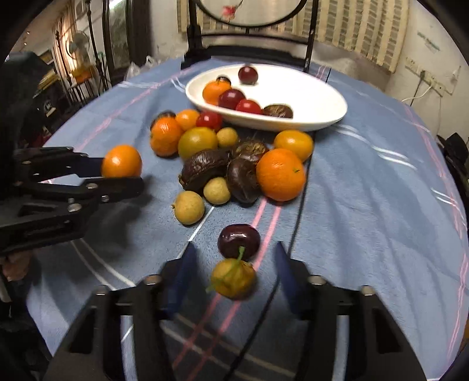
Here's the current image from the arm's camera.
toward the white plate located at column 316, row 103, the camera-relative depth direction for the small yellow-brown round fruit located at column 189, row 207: farther
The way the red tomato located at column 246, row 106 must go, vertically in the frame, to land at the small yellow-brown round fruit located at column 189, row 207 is down.
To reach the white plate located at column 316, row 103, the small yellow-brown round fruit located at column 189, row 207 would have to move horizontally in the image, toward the right.
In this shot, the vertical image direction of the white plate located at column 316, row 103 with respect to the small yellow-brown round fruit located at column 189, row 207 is up.
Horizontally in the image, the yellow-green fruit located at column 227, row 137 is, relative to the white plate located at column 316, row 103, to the left.
